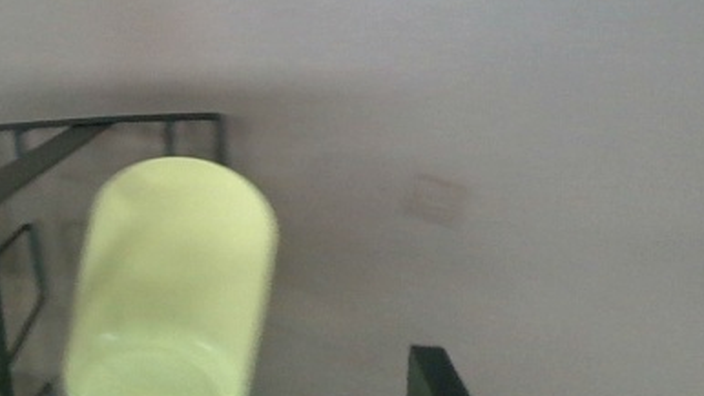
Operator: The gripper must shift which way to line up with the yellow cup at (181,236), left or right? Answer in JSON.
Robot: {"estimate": "left"}
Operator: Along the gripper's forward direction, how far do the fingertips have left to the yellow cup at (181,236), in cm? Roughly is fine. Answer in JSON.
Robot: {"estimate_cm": 9}
